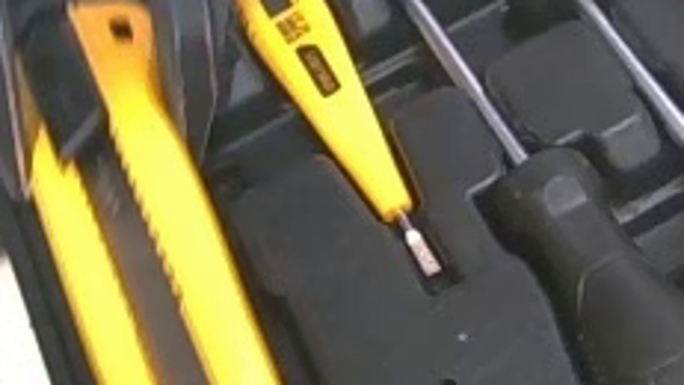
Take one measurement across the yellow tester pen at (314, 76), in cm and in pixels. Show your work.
True span ≈ 1.5 cm
Endpoints: (285, 91), (352, 58)
Span in the image = √((352 - 285)² + (91 - 58)²) = 75 px
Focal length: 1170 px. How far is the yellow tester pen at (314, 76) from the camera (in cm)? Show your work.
Distance from the camera = focal length · true span / span in the image = 1170 · 1.5 / 75 = 23.4 cm
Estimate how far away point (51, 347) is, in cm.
21.7
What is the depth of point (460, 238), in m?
0.212
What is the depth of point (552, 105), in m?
0.219
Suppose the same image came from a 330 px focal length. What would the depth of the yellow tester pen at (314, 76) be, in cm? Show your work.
Distance from the camera = focal length · true span / span in the image = 330 · 1.5 / 75 = 6.6 cm
